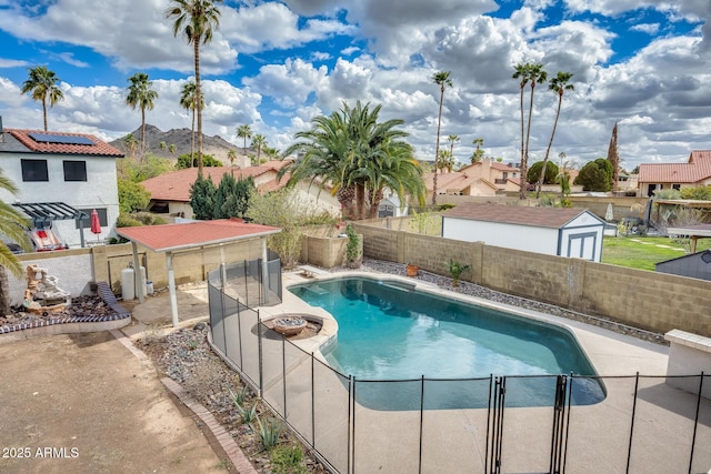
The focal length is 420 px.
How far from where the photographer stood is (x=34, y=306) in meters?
13.8

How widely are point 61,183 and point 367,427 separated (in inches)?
947

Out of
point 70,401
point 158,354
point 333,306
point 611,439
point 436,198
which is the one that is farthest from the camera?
point 436,198

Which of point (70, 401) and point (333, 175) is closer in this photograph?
point (70, 401)

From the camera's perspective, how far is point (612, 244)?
97.4ft

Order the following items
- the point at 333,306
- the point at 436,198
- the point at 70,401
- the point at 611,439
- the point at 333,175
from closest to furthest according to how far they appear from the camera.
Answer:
the point at 611,439 → the point at 70,401 → the point at 333,306 → the point at 333,175 → the point at 436,198

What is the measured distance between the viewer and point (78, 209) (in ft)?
80.1

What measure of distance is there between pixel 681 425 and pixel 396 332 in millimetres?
8843

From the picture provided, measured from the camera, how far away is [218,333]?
39.9 feet

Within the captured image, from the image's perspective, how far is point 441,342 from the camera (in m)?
14.7

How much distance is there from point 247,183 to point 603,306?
840 inches

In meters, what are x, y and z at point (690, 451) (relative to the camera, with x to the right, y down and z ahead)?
(5.80, 3.71, 7.26)

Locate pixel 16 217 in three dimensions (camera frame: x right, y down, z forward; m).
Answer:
(-10.62, -0.63, 13.12)

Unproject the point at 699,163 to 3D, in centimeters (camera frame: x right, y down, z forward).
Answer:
(4443, -947, 5419)

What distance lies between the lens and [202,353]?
12.0 m

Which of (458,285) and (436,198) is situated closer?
(458,285)

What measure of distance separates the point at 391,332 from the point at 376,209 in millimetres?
15775

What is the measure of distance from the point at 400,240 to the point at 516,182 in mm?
62456

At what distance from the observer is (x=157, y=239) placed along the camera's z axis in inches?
552

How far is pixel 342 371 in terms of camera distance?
12188 mm

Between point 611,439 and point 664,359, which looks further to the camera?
point 664,359

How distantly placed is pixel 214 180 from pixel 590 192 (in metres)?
51.7

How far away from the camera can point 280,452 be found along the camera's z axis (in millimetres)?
7414
